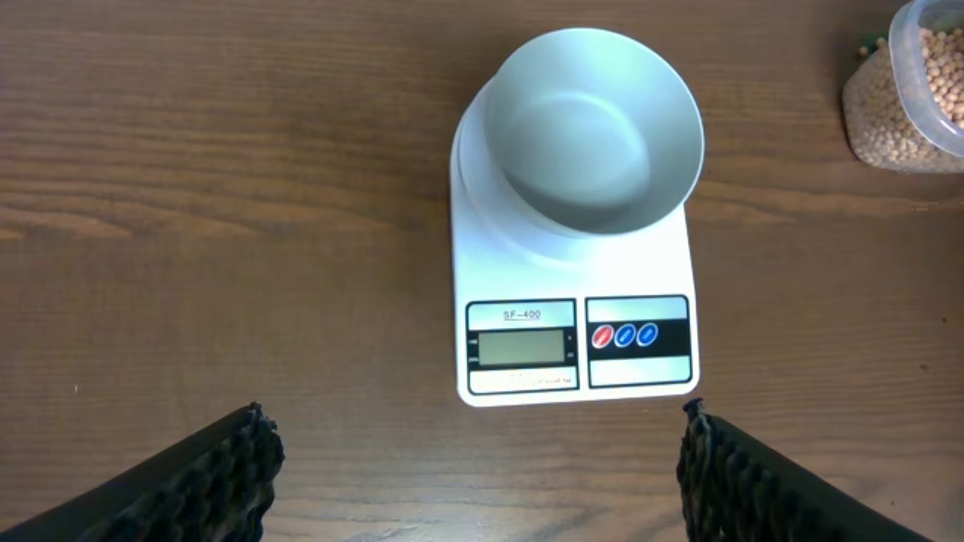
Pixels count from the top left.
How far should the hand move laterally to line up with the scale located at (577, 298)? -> Right 5.6 centimetres.
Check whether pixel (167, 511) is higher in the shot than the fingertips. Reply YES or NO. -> NO.
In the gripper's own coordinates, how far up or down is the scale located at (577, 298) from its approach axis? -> Down 7.4 centimetres.
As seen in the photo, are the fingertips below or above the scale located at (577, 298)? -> Below.
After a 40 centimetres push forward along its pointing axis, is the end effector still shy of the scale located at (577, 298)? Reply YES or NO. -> NO.
